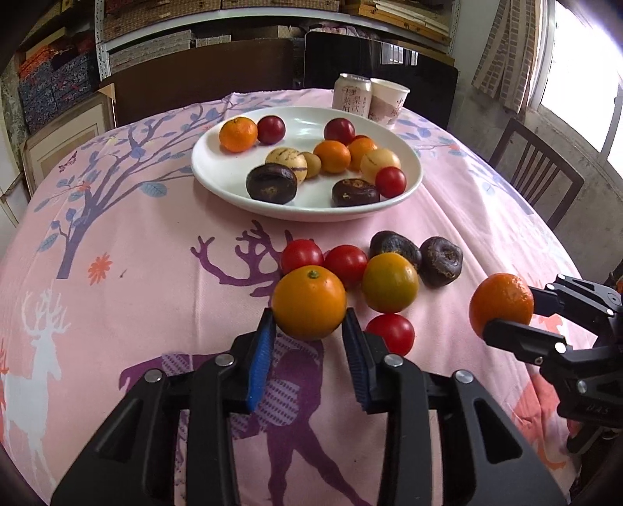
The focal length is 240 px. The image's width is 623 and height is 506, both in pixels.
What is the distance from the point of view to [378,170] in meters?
0.211

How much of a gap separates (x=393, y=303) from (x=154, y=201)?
243mm

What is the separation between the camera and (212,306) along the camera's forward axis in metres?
0.152

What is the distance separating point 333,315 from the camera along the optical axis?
0.108 meters

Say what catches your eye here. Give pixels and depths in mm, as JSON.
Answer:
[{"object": "yellow-green citrus", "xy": [390, 283], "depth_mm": 129}, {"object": "drink can", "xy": [351, 96], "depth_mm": 317}, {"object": "rough-skinned mandarin", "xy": [501, 304], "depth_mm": 97}]

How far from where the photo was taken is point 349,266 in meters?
0.154

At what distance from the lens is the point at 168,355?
127mm

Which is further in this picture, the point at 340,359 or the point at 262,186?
the point at 262,186

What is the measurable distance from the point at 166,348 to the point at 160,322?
2.0 cm

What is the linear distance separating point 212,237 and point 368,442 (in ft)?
0.619

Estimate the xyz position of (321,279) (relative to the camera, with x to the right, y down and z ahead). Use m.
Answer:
(0.007, 0.011, 0.114)

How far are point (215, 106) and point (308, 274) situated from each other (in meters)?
0.442

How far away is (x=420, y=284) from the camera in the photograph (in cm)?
17.7

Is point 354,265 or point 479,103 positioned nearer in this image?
point 354,265

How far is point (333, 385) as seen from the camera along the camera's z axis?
0.129 m

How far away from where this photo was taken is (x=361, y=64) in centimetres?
191.9

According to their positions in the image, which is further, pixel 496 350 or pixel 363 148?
pixel 363 148

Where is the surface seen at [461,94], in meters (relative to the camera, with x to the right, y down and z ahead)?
(0.997, -1.053, 1.044)
